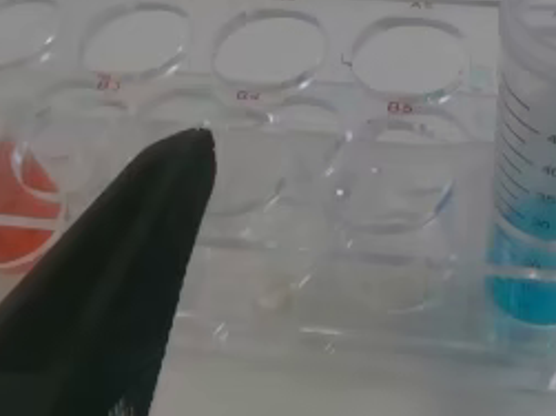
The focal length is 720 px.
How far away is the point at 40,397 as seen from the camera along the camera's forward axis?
0.078 m

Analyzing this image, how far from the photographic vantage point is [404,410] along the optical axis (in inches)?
7.82

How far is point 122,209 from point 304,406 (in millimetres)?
121

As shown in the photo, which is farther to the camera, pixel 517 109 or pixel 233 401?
pixel 233 401

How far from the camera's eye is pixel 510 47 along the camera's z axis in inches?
4.44

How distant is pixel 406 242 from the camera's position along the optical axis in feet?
0.707

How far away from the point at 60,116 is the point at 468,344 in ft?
0.412

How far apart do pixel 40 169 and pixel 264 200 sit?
0.204 ft

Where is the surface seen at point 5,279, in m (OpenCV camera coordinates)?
(-0.083, 0.022, 0.245)

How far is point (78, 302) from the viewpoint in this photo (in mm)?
89

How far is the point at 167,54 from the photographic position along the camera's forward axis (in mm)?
196

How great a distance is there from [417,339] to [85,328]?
0.458 feet

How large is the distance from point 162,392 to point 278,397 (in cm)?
3.4

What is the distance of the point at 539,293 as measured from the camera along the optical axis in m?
0.157

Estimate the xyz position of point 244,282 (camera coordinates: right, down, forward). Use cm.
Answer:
(-0.9, 2.3, 22.6)

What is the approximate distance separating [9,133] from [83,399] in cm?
12.5

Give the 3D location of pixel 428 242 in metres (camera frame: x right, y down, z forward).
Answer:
(0.046, 0.010, 0.214)

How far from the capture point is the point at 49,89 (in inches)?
7.73

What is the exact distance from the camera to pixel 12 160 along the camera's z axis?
0.193 meters
